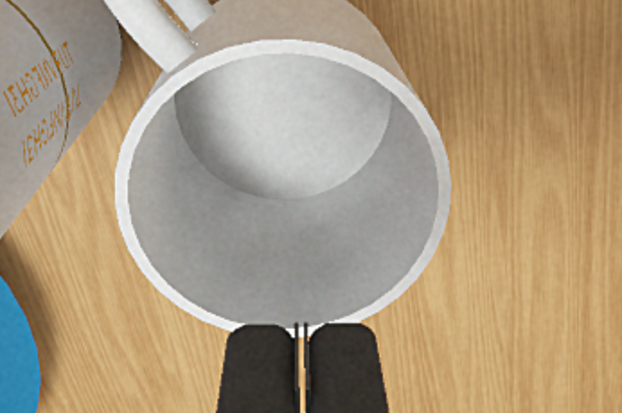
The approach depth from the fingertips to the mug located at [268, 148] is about 11.5 cm.
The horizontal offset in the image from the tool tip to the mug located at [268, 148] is 1.1 cm to the left.
